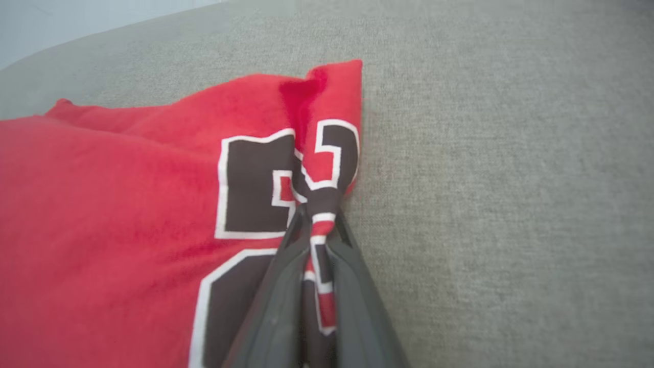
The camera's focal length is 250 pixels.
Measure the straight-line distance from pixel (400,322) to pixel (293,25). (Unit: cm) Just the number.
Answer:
22.1
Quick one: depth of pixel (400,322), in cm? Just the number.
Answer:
8.3
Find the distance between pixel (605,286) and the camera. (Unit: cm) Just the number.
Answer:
7.6
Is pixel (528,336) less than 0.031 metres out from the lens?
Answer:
No.
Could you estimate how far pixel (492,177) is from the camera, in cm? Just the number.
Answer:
10.0
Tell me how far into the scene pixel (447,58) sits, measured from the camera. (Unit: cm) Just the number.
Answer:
13.9
